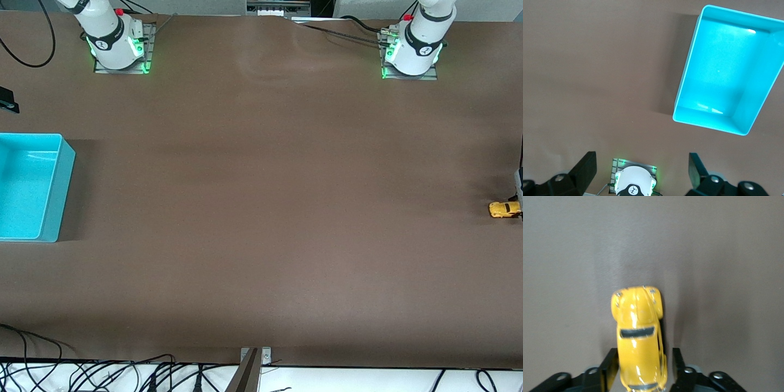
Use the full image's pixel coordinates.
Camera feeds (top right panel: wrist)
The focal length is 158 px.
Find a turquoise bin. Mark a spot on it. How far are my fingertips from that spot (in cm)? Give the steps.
Where the fingertips would meet: pixel (643, 156), depth ≈ 16.4 cm
Turquoise bin: pixel (686, 94), depth ≈ 55.8 cm
Ahead = object depth - fingertip depth = 55.8 - 16.4 = 39.4 cm
Right of the fingertips ≈ 12.3 cm
Down from the fingertips ≈ -7.6 cm
Straight-line distance = √(ahead² + right² + down²) = √(39.4² + 12.3² + (-7.6)²) = 42.0 cm
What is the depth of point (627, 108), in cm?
59.7
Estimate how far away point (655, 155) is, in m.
0.672
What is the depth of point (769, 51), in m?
0.455
